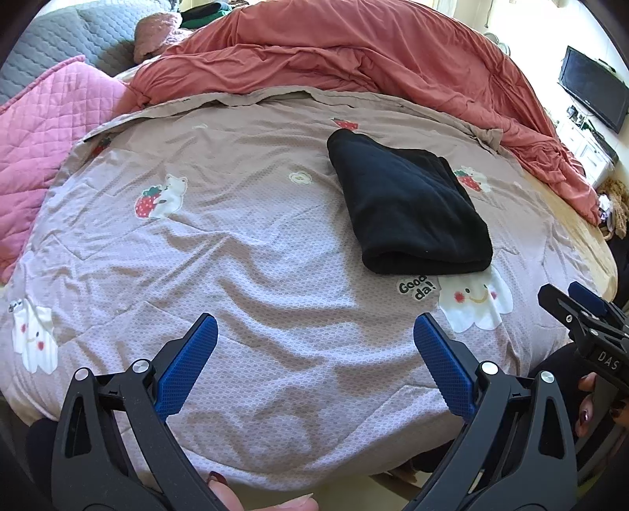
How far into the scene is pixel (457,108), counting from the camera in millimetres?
approximately 550 mm
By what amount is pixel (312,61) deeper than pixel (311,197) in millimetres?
approximately 187 mm
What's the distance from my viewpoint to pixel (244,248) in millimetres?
approximately 251 mm
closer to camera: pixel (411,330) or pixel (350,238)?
pixel (411,330)
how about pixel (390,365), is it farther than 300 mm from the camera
no
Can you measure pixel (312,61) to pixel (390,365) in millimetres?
approximately 694 mm
